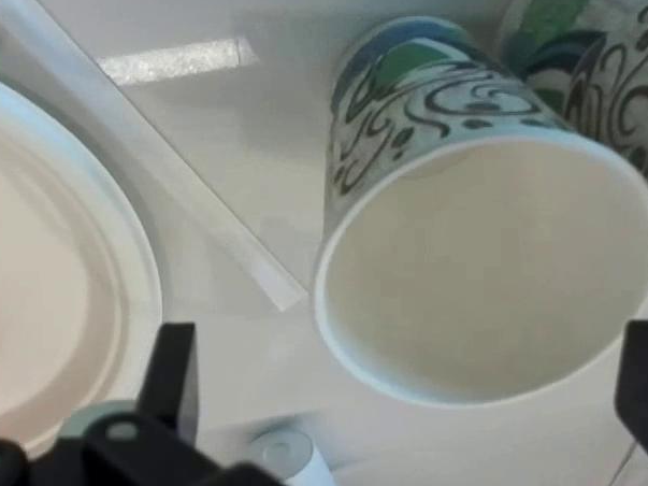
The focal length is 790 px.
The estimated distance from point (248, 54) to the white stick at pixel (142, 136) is 49 millimeters.
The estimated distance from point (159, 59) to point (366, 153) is 106 millimeters.
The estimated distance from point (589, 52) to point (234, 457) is 258 millimeters.
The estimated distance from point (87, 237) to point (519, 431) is 247 millimeters.
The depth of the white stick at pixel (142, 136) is 285 millimeters.
